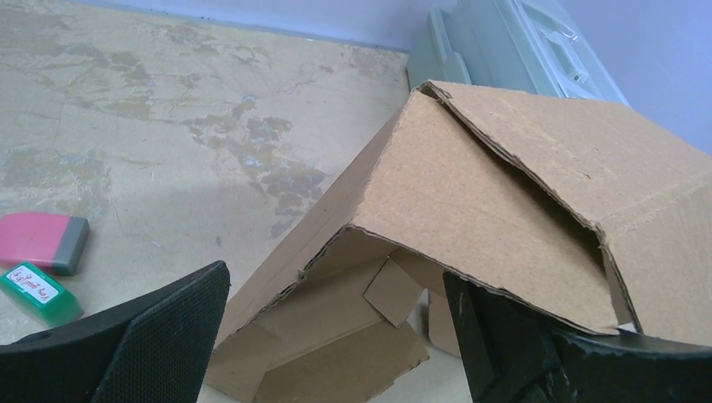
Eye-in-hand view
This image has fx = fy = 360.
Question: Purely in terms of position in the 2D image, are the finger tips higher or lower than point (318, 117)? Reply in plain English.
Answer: The finger tips are lower in the 2D image.

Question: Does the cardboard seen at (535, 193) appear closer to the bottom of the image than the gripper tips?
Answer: no

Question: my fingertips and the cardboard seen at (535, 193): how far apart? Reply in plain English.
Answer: approx 7.8 cm

